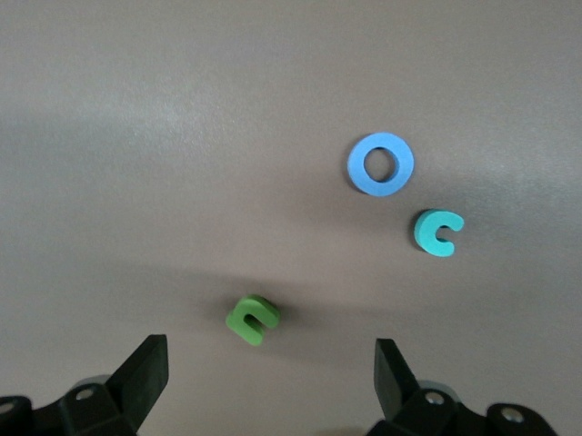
Question: How far back from the lens is point (160, 287)? Use a full sentence.
Answer: Seen from the camera, point (160, 287) lies at a depth of 20.5cm.

Question: How far into the scene is point (304, 336), counting from the camera? Use a full sentence.
Answer: Looking through the camera, point (304, 336) is about 20.7cm away.

Question: How far into the scene is point (567, 357), counting from the camera? Use a full sentence.
Answer: In this image, the depth of point (567, 357) is roughly 20.5cm.

Question: Range to point (419, 61)? Use a full sentence.
Answer: From the lens, point (419, 61) is about 18.0cm away.

Question: How far back from the lens is point (541, 398)? Use a full sentence.
Answer: Point (541, 398) has a depth from the camera of 20.9cm.

Question: Checking: how far is point (205, 308) from my camera right now? Use a full sentence.
Answer: The depth of point (205, 308) is 20.7cm.

Question: Work out how far point (425, 197) is from the camera's viewpoint. Use a full sentence.
Answer: From the viewpoint of this photo, point (425, 197) is 19.2cm away.

